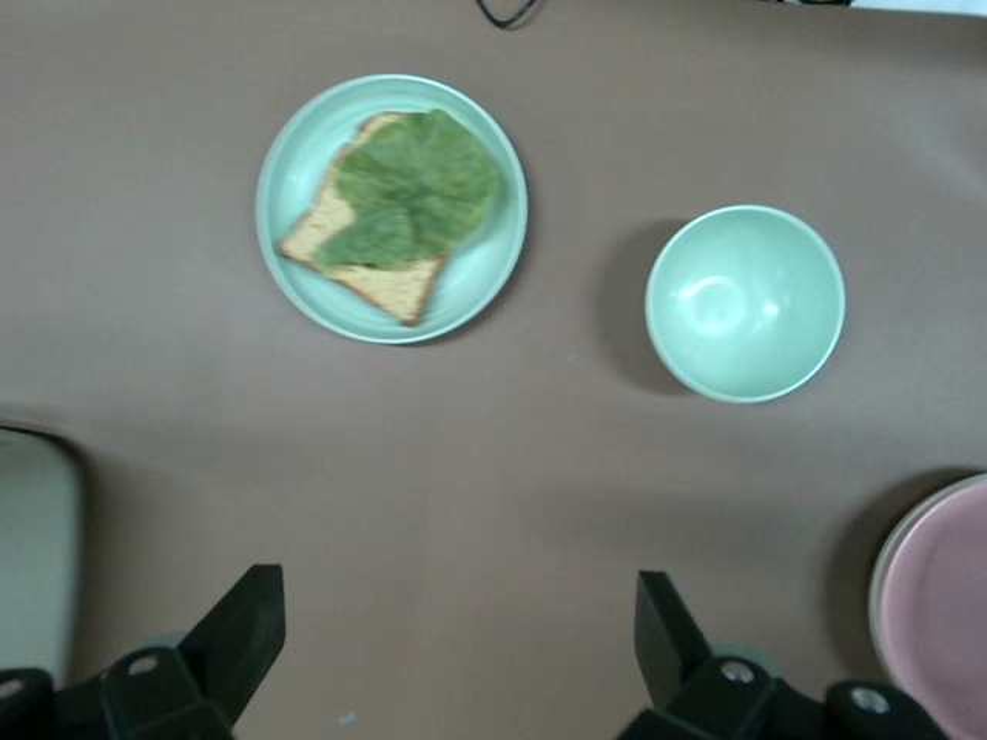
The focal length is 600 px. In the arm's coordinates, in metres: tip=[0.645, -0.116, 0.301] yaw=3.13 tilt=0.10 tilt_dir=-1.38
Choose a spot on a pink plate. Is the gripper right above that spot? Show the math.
Pink plate: pixel (930, 574)
Going straight down, the gripper lands at: (494, 460)
Offset right in the image ~ 0.320 m
Offset up in the image ~ -0.084 m
Image right, in the arm's axes = (cos(yaw), sin(yaw)) = (cos(3.13), sin(3.13)) = (-1.000, 0.012)
Image up, in the arm's axes = (-sin(yaw), cos(yaw)) = (-0.012, -1.000)
Move = offset right * image right + offset up * image up = 0.320 * (-1.000, 0.012) + (-0.084) * (-0.012, -1.000) = (-0.319, 0.088) m
Goal = tip + move = (0.645, -0.116) + (-0.319, 0.088) = (0.326, -0.028) m
Distance to move = sqrt((-0.319)**2 + 0.088**2) = 0.331 m
Lined up (within 0.02 m)? 0.331 >= 0.02, so no
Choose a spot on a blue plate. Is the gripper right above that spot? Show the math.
Blue plate: pixel (310, 139)
Going straight down, the gripper lands at: (494, 460)
Offset right in the image ~ -0.134 m
Offset up in the image ~ 0.246 m
Image right, in the arm's axes = (cos(yaw), sin(yaw)) = (cos(3.13), sin(3.13)) = (-1.000, 0.012)
Image up, in the arm's axes = (-sin(yaw), cos(yaw)) = (-0.012, -1.000)
Move = offset right * image right + offset up * image up = -0.134 * (-1.000, 0.012) + 0.246 * (-0.012, -1.000) = (0.131, -0.248) m
Goal = tip + move = (0.645, -0.116) + (0.131, -0.248) = (0.776, -0.364) m
Distance to move = sqrt(0.131**2 + (-0.248)**2) = 0.280 m
Lined up (within 0.02 m)? 0.280 >= 0.02, so no
